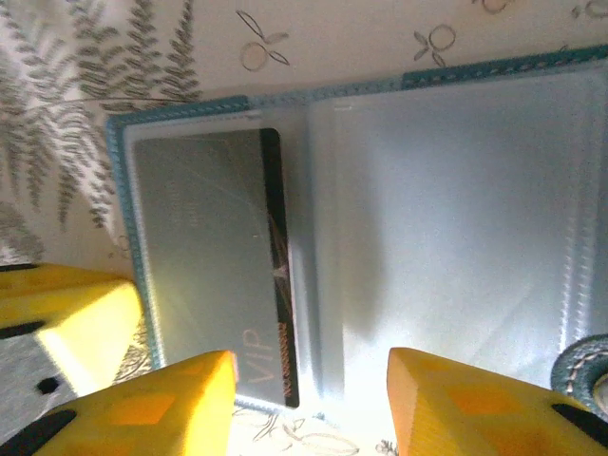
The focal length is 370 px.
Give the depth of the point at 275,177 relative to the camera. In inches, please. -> roughly 4 inches
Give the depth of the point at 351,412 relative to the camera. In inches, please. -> roughly 5 inches
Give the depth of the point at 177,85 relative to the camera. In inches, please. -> roughly 5 inches
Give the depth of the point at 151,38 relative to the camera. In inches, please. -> roughly 5 inches
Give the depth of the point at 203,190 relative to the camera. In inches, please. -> roughly 5 inches
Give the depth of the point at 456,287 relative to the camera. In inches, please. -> roughly 4 inches
